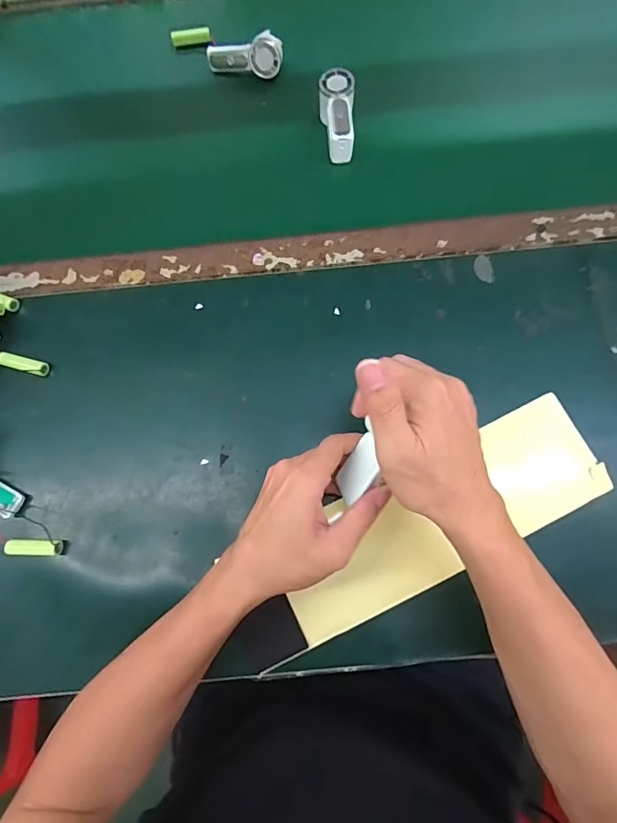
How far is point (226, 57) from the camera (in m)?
0.521
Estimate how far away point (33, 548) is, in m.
0.403
